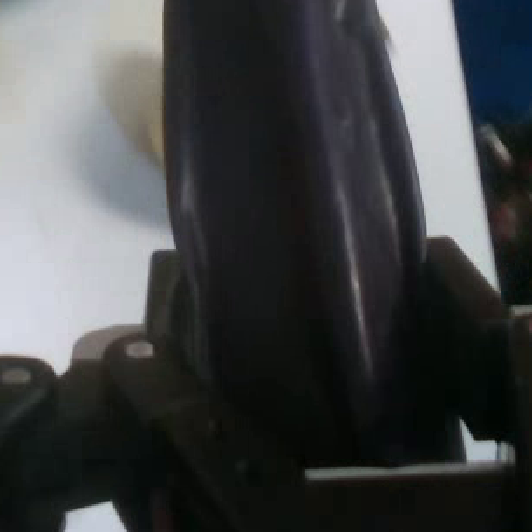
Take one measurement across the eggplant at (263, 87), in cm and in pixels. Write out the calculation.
Actual span ≈ 3.6 cm
Edge pixels: (165, 99), (391, 73)
Apparent span = sqrt((391 - 165)^2 + (99 - 73)^2) = 227 px
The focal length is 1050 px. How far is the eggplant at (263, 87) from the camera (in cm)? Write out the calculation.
Distance = focal length * actual span / apparent span = 1050 * 3.6 / 227 = 16.7 cm
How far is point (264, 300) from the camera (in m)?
0.158
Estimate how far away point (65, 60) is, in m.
0.377
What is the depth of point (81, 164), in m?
0.364
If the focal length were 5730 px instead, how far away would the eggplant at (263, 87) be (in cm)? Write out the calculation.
Distance = focal length * actual span / apparent span = 5730 * 3.6 / 227 = 90.9 cm
